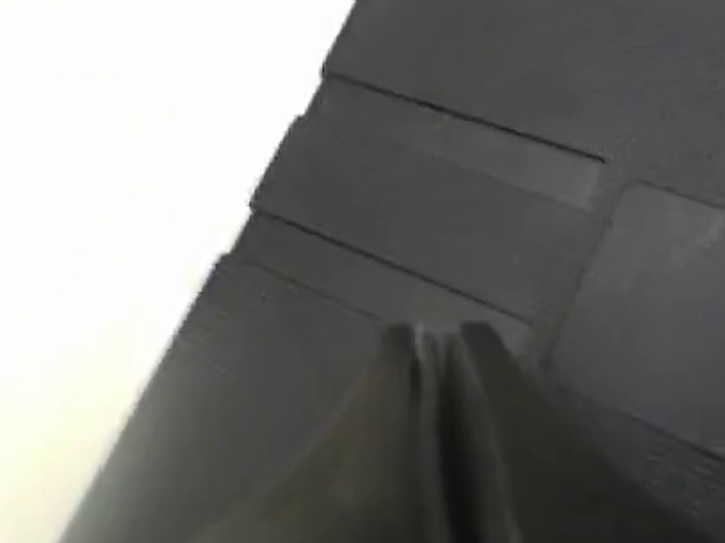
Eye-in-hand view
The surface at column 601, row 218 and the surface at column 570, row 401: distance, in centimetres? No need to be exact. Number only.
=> 4
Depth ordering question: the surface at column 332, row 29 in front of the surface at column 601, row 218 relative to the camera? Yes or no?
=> no
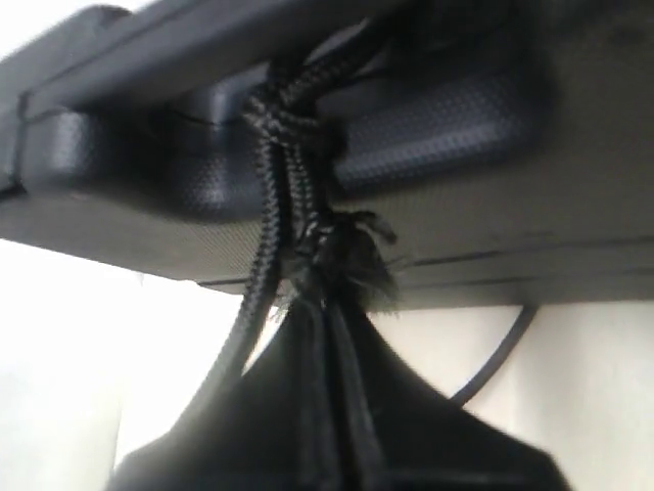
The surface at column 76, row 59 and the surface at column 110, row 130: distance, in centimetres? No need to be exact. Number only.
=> 2
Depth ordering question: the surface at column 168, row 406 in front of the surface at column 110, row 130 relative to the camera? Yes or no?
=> no
